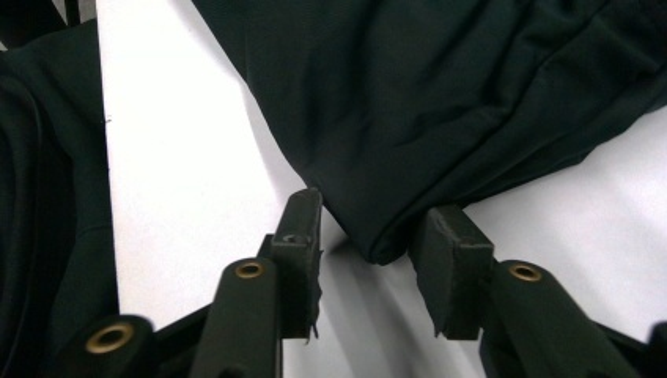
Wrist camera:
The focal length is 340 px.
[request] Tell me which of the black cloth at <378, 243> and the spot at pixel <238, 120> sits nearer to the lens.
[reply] The black cloth at <378, 243> sits closer.
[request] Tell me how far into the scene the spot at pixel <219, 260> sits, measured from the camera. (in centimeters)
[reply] Estimated at 11.6 centimeters.
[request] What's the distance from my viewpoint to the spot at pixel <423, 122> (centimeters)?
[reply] 8.9 centimeters, roughly.
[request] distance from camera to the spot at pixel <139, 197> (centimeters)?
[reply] It's 13.0 centimeters away.
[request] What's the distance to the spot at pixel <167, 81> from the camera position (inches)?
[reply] I'd say 6.1 inches.
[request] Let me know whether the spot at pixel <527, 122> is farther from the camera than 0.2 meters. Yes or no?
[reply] No
